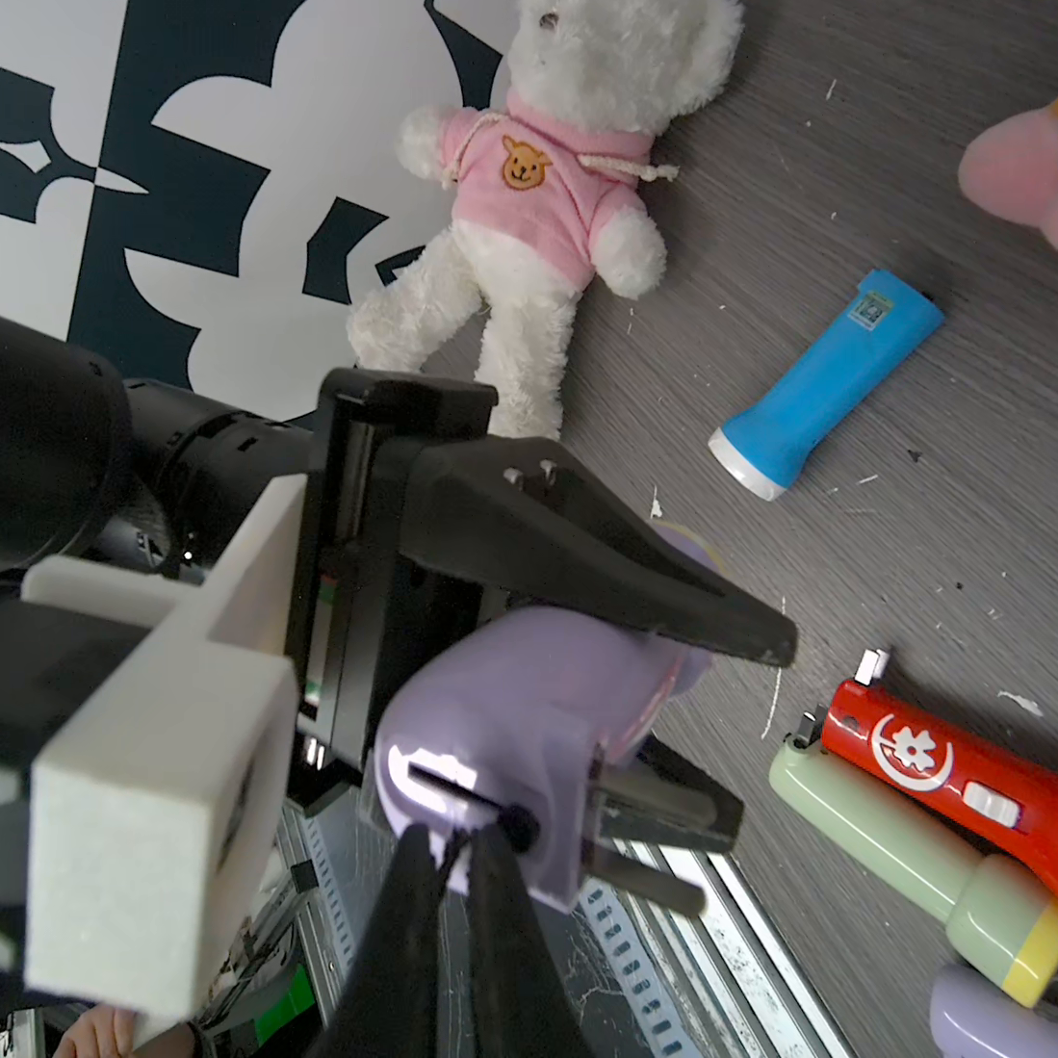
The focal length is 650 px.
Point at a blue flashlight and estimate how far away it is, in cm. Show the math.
Position in the image: (762, 446)
Opposite edges: (800, 358), (852, 408)
Size in the image = sqrt((852 - 800)**2 + (408 - 358)**2) = 72 px
Actual size ~ 3.5 cm
Distance = focal length * actual size / size in the image = 650 * 3.5 / 72 = 31.6 cm
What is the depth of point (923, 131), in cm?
33.0
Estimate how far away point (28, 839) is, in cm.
7.0
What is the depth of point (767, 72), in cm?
39.2
